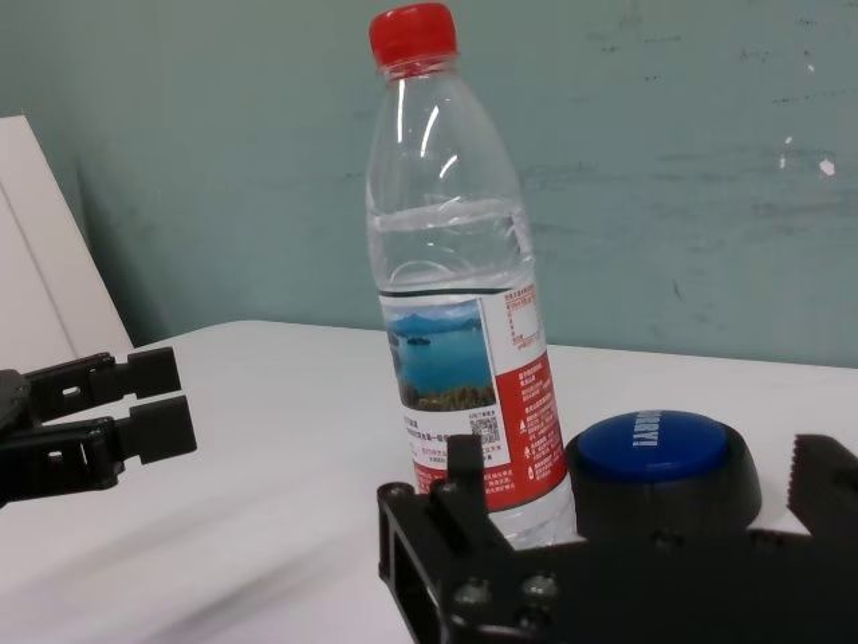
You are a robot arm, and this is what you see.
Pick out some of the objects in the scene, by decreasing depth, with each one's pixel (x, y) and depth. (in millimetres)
white board: [55, 305]; 1104 mm
blue and black button: [645, 472]; 333 mm
clear plastic water bottle: [449, 238]; 293 mm

